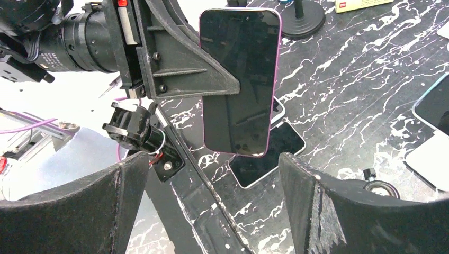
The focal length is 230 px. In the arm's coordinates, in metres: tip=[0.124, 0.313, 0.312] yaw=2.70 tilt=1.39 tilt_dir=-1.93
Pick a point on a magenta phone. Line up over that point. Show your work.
Magenta phone: at (239, 30)
Where the gripper would land: (286, 215)
Error right in the picture ≈ 0.023 m (measured in the arm's xy plane; from this camera angle, the point appears left of the landing spot)
Error up in the picture ≈ 0.111 m
Picture right, in the arm's axes = (cos(yaw), sin(yaw)) = (cos(2.70), sin(2.70)) = (-0.904, 0.427)
Picture up, in the arm's axes = (-sin(yaw), cos(yaw)) = (-0.427, -0.904)
Move = error right × picture right + error up × picture up = 0.023 × (-0.904, 0.427) + 0.111 × (-0.427, -0.904) = (-0.068, -0.091) m
Target = tip + move = (0.124, 0.313) + (-0.068, -0.091) = (0.056, 0.222) m
Distance to move = √((-0.068)² + (-0.091)²) = 0.114 m
Lined up already (within 0.02 m)? 0.114 ≥ 0.02, so no
